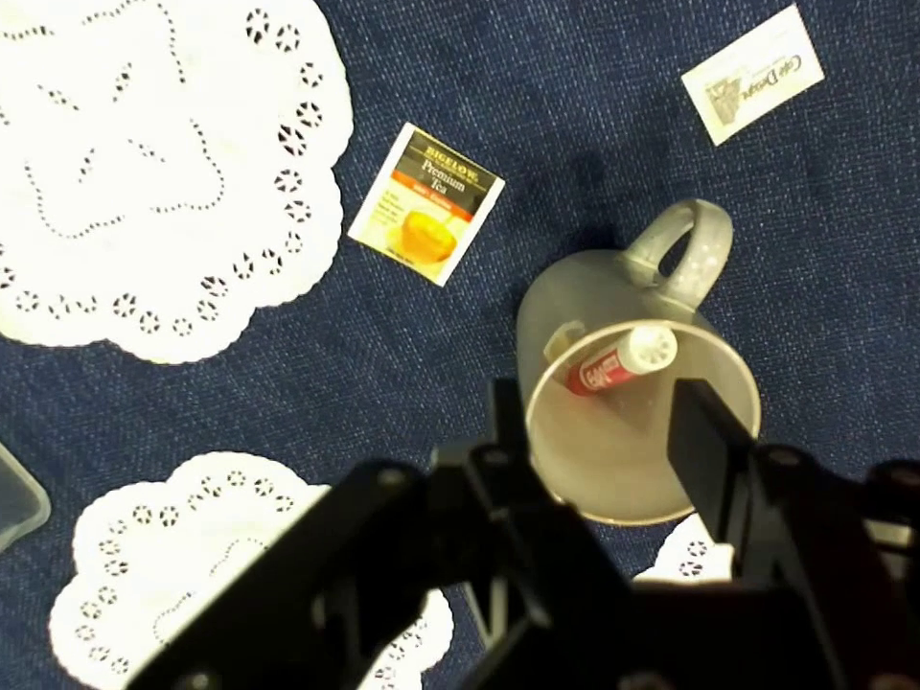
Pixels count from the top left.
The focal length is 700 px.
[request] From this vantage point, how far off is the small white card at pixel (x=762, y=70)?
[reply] Around 0.330 m.
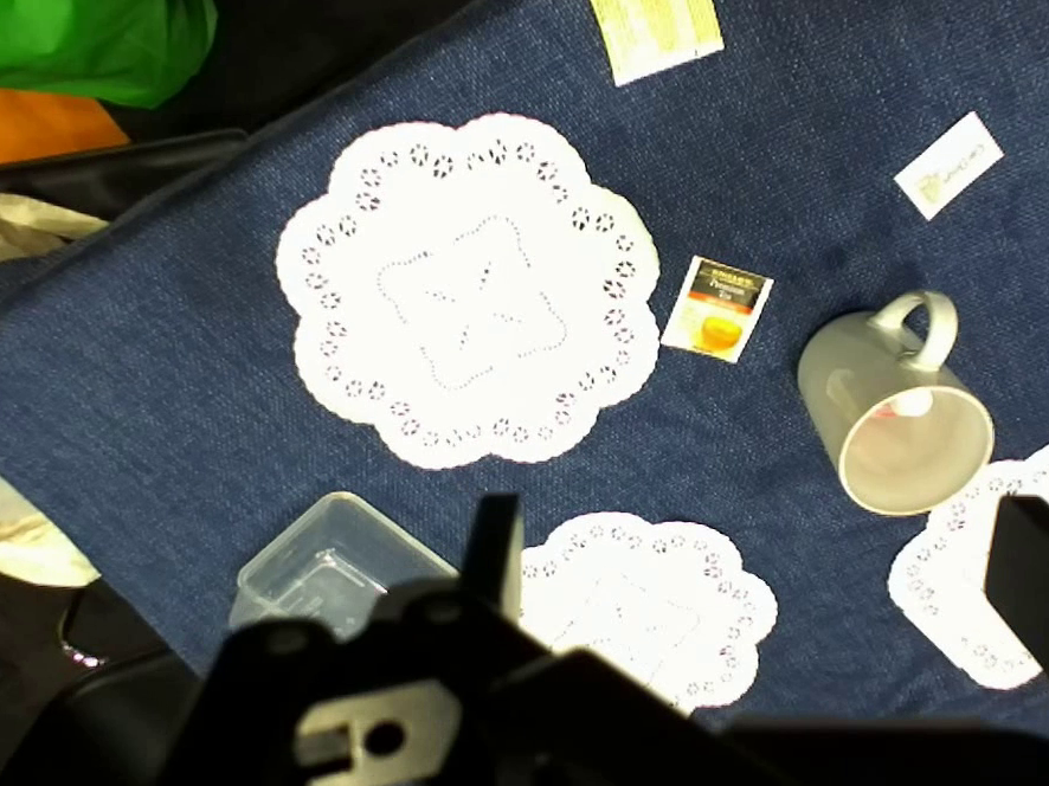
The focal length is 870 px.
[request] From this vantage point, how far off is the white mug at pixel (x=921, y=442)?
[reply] Around 0.564 m.
